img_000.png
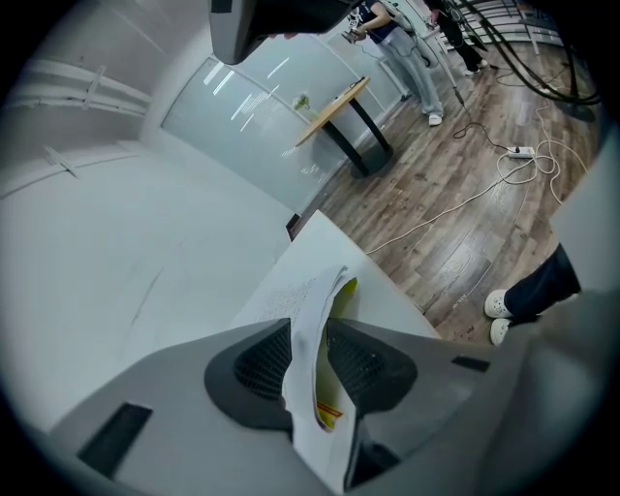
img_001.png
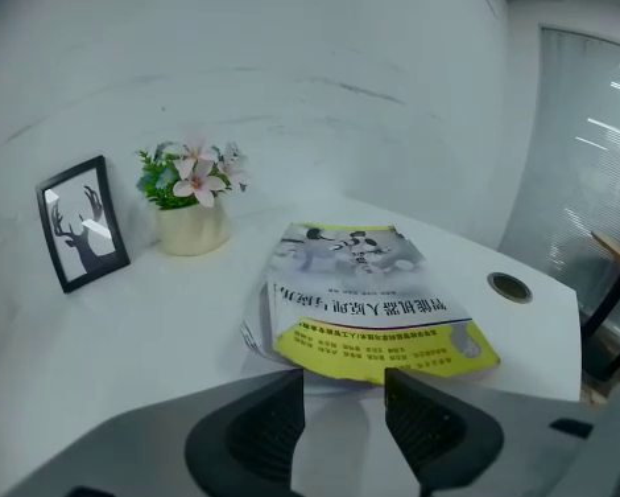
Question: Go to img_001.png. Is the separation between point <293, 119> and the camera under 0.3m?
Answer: no

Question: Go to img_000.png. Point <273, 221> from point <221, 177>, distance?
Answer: 0.963m

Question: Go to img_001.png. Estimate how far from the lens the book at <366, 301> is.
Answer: 0.176m

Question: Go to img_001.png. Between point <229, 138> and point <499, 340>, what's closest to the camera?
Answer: point <499, 340>

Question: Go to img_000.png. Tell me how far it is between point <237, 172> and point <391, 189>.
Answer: 1.860m

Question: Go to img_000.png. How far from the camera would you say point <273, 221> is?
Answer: 2.143m

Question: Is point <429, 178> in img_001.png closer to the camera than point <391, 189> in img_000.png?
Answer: yes

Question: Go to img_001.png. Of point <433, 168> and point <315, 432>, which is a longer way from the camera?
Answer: point <433, 168>

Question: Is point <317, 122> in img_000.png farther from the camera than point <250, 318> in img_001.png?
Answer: yes

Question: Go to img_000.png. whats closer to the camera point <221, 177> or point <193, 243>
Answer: point <193, 243>

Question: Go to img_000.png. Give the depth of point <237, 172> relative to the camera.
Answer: 1.744m

